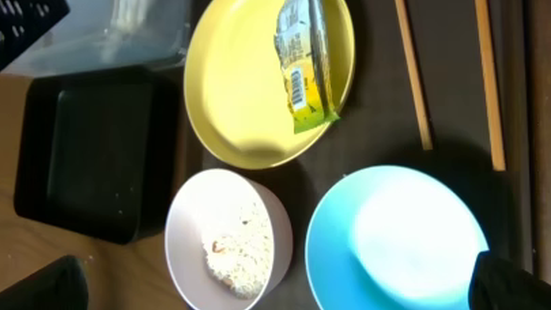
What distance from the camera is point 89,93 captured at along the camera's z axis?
1.866 feet

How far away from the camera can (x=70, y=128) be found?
23.19 inches

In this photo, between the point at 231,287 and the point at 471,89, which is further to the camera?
the point at 231,287

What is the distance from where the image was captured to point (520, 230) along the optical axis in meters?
0.28

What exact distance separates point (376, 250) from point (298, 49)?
16.3cm

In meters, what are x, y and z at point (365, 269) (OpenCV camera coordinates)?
(0.066, 0.085, 0.332)

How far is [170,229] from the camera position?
40.0 cm

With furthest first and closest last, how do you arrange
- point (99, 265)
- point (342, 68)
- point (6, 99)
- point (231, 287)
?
point (6, 99) > point (99, 265) > point (231, 287) > point (342, 68)

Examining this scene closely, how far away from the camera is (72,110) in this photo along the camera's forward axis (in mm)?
588

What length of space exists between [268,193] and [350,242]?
0.248ft

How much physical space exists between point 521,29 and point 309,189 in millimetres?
192

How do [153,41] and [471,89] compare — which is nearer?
[471,89]

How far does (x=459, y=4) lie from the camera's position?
30.6 cm

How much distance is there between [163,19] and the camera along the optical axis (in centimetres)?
44.5

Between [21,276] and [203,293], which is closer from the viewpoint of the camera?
[203,293]

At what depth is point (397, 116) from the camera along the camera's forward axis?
32.7 centimetres

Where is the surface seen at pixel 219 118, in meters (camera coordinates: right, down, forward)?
(-0.054, -0.035, 0.428)

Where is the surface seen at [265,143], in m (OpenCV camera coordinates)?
(-0.009, -0.011, 0.395)

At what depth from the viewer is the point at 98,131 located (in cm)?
54.9

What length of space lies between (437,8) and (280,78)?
141 millimetres

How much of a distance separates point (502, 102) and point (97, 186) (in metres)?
0.45

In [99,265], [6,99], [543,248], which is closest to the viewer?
[543,248]

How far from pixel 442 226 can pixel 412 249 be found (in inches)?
1.08
